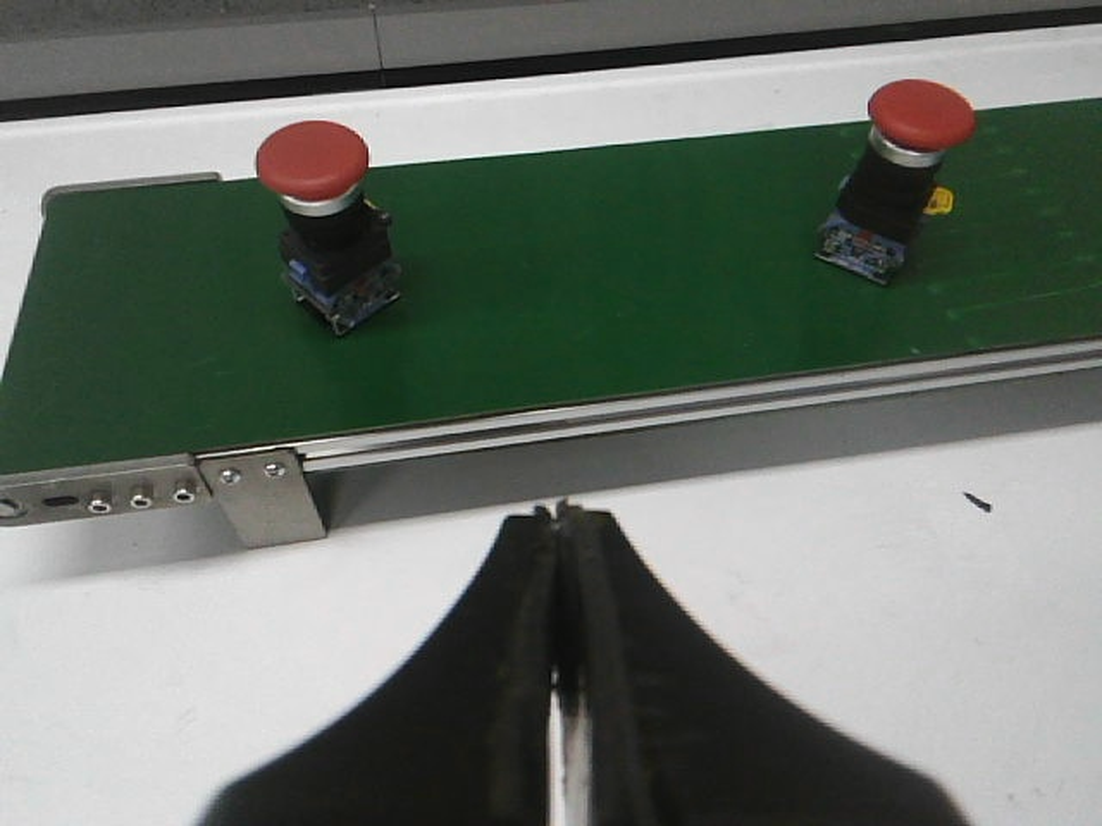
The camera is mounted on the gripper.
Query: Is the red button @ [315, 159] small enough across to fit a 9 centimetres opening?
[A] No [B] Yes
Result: B
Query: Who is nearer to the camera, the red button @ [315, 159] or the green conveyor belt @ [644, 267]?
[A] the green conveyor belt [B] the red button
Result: B
